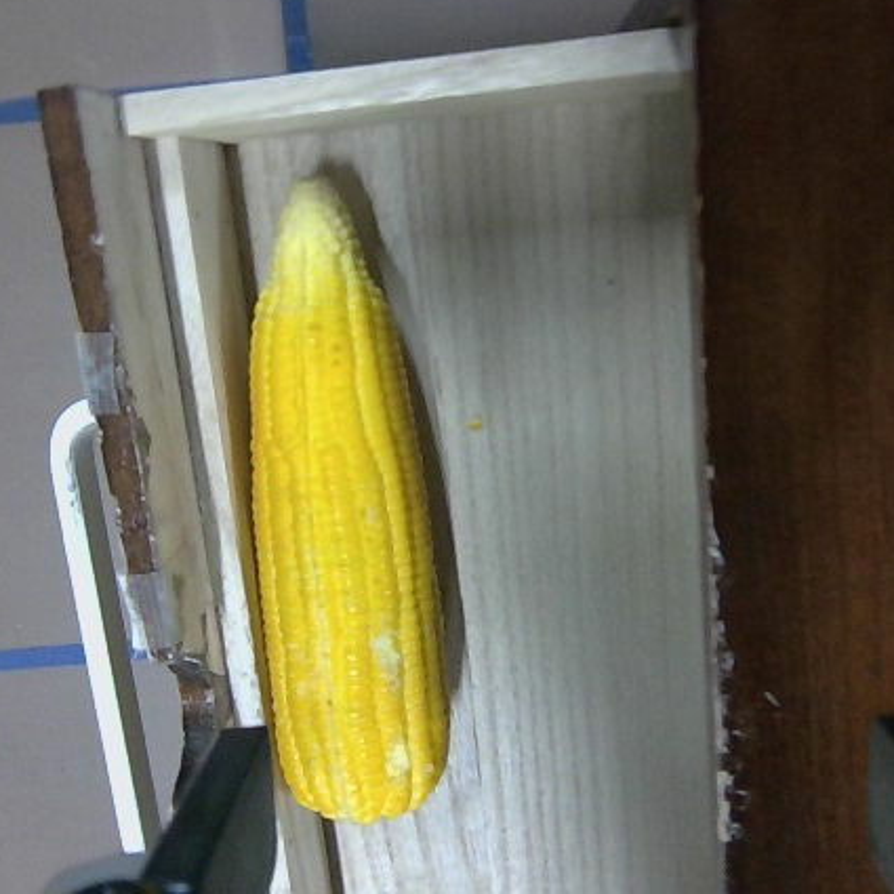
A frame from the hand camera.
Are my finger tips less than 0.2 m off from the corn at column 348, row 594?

yep

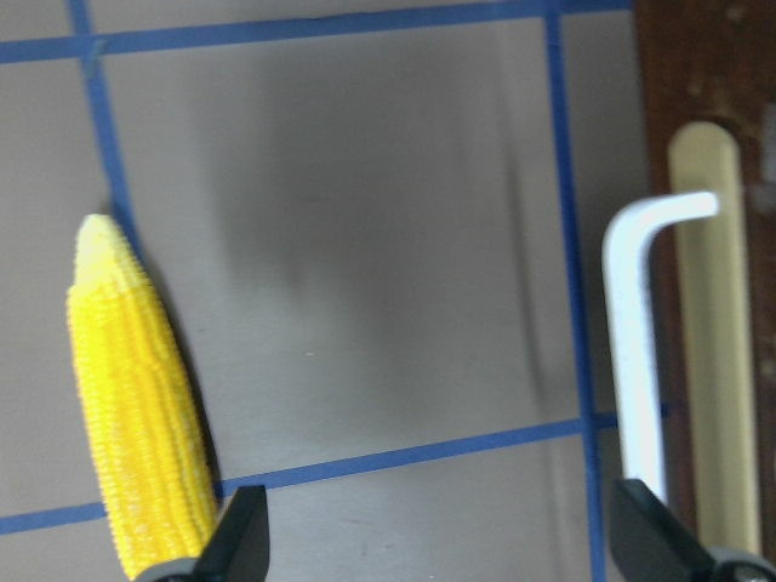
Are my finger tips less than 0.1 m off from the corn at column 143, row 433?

nope

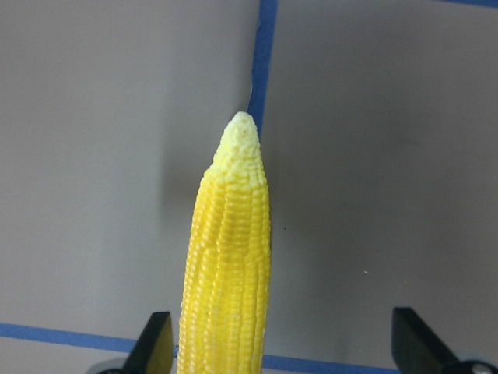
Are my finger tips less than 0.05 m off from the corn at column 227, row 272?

yep

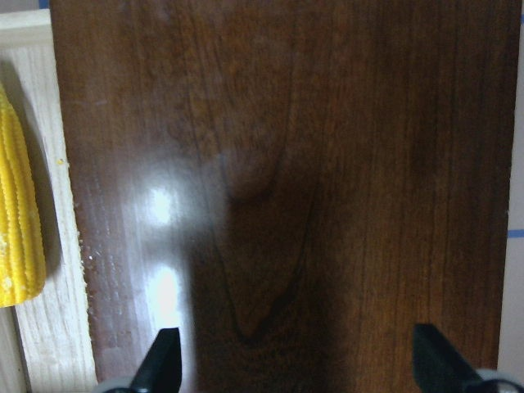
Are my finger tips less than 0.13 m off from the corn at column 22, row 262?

nope

